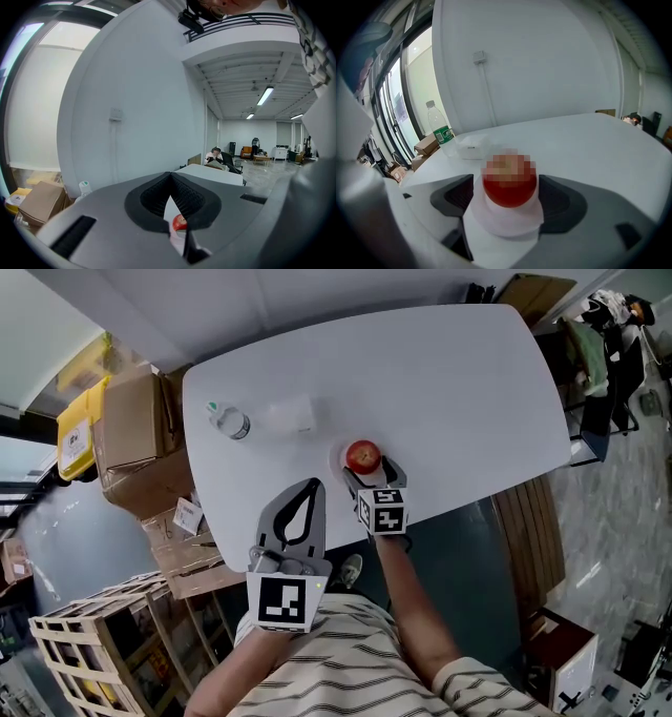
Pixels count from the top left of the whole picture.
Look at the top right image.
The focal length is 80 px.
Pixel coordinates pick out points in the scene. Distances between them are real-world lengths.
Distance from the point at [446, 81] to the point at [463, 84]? About 143 mm
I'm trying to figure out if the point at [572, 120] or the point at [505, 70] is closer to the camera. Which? The point at [572, 120]
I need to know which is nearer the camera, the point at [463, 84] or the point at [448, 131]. The point at [448, 131]
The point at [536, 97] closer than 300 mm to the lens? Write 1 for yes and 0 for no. 0
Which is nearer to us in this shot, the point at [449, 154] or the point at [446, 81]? The point at [449, 154]
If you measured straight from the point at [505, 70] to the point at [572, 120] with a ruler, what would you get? About 521 mm
